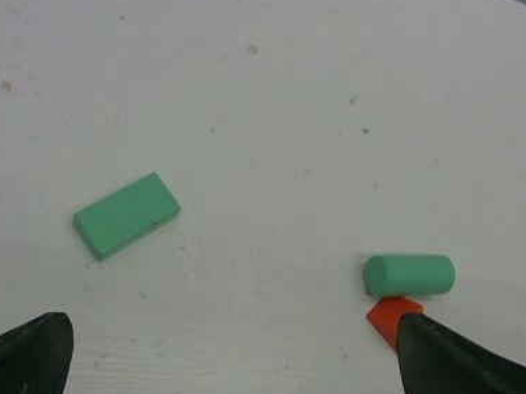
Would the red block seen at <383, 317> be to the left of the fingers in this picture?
no
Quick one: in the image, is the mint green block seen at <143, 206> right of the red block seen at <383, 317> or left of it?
left
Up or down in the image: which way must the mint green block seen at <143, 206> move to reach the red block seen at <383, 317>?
down
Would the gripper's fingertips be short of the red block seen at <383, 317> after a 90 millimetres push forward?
yes
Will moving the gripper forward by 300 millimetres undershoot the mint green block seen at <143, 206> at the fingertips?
no
